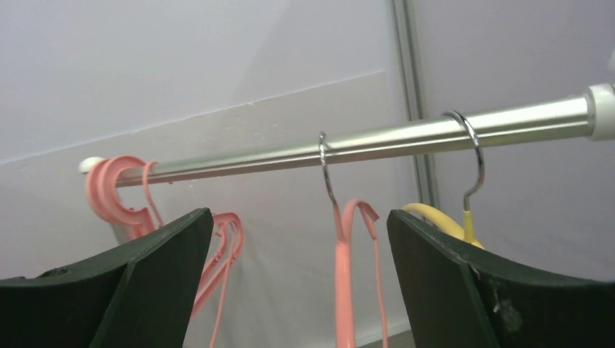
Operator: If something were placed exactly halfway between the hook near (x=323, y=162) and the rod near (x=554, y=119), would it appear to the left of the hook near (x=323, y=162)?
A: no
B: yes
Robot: A
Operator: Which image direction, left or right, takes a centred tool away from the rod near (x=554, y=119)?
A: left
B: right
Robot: A
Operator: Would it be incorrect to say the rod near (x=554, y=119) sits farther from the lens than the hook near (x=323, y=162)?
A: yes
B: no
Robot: A
